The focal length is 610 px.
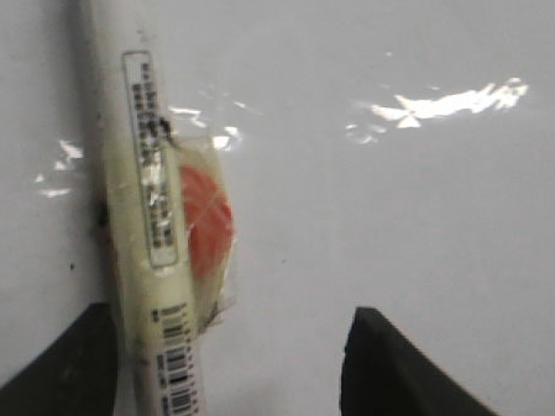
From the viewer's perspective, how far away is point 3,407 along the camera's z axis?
75 millimetres

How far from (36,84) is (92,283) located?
48 millimetres

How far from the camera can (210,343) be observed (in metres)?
0.159

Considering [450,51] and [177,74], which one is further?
[450,51]

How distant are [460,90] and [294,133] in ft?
0.185

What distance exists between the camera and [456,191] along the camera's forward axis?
0.616 ft

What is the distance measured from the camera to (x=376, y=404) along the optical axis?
3.88 inches

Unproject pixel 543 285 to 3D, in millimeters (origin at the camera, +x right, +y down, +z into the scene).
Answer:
(85, 25, 206)

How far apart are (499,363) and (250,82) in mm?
120

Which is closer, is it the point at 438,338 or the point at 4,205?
the point at 4,205

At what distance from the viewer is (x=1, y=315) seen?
0.446 feet

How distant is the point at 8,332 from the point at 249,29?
9.4 centimetres

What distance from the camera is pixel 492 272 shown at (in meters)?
0.197

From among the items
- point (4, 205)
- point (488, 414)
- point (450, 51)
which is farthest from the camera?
point (450, 51)

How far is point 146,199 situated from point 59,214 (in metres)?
0.027

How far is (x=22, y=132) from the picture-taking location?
0.440 ft

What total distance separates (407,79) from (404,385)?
4.30 inches

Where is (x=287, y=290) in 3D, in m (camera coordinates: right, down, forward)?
(0.003, 0.022, 0.167)

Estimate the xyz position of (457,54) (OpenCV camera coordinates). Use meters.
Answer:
(0.053, -0.046, 0.183)

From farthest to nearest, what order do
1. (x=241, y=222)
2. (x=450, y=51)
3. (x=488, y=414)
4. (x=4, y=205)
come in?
(x=450, y=51)
(x=241, y=222)
(x=4, y=205)
(x=488, y=414)

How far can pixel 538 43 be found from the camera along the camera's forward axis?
196mm

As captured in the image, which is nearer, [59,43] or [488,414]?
[488,414]

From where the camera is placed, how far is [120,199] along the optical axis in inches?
4.95
